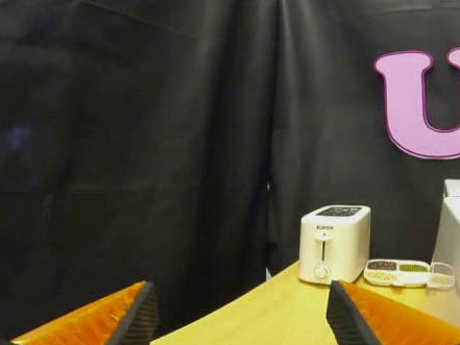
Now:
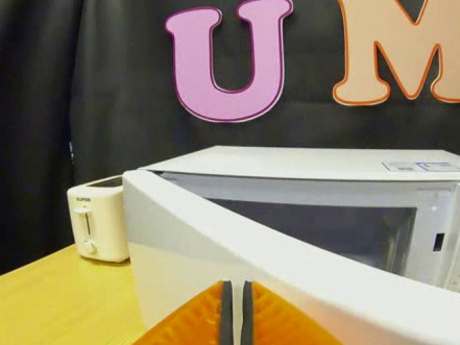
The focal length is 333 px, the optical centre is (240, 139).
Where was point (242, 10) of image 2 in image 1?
[452, 57]
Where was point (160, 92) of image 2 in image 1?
[364, 129]
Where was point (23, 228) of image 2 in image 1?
[222, 259]
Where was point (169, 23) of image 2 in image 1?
[379, 64]
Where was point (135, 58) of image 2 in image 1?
[346, 95]
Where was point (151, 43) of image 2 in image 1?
[353, 81]
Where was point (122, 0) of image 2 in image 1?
[324, 36]
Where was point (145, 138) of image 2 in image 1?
[348, 172]
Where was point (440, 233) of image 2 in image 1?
out of view
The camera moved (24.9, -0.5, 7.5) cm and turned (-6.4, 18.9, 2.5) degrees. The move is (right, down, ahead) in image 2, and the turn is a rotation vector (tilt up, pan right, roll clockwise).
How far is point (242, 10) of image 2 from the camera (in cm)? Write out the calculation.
Match in image 1: (452, 57)
Lens distortion: too large to triangulate
Estimated depth ≈ 67.0 cm
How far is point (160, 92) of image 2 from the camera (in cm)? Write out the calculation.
Match in image 1: (364, 129)
Lens distortion: too large to triangulate
Estimated depth ≈ 76.9 cm
